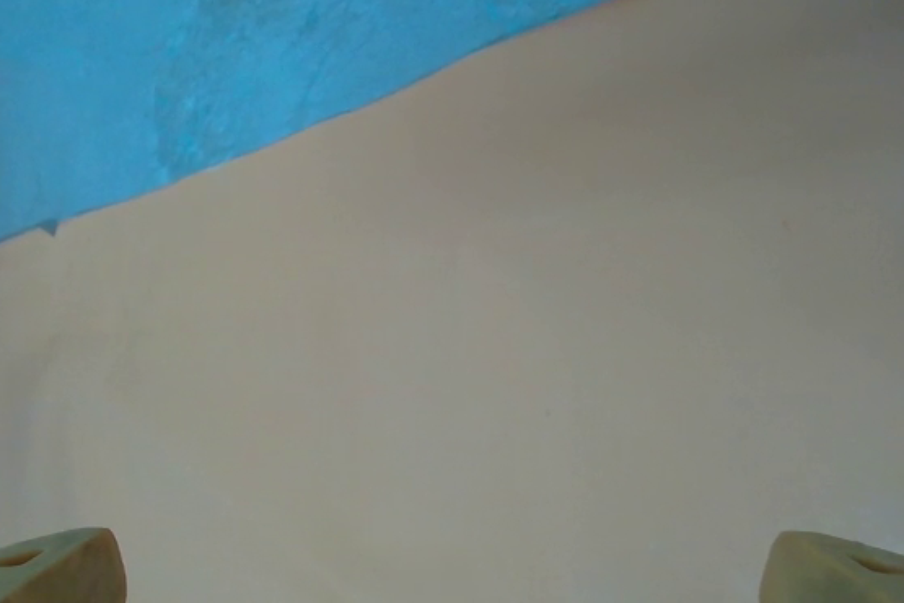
**Question:** depth from camera for the paper at (x=447, y=401)
Reply in plain English.
**Answer:** The paper at (x=447, y=401) has a depth from the camera of 22.5 centimetres.

**Question:** Is the paper at (x=447, y=401) left or right of the gripper, and by how much? Reply in plain English.
**Answer:** The left-right offset of the paper at (x=447, y=401) with respect to the end effector is 0.1 centimetres right.

